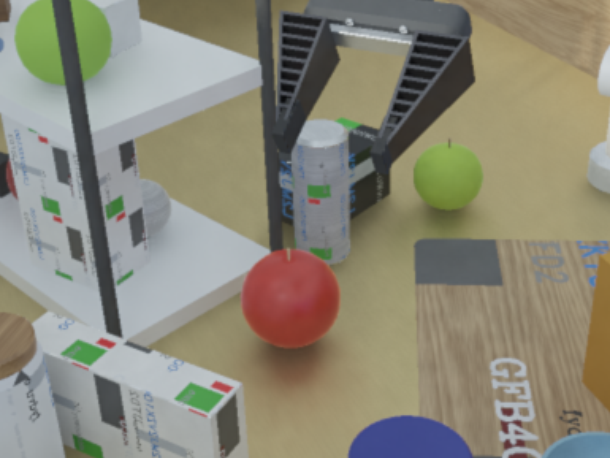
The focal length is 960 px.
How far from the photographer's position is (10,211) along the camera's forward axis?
998 mm

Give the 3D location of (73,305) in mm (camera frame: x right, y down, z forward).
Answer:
(-204, 67, 853)

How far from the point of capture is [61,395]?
0.701 meters

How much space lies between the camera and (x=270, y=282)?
781 mm

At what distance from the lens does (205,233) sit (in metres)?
0.948

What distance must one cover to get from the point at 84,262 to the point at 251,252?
156mm

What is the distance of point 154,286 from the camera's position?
874mm

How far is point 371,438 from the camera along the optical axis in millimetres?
554

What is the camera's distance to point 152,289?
87.0cm

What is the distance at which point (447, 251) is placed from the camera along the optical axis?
3.085 feet

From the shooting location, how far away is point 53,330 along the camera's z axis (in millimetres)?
706

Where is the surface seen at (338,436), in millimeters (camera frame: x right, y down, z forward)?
(25, 155, 730)

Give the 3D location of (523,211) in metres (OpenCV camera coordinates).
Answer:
(0.226, -0.018, 1.000)
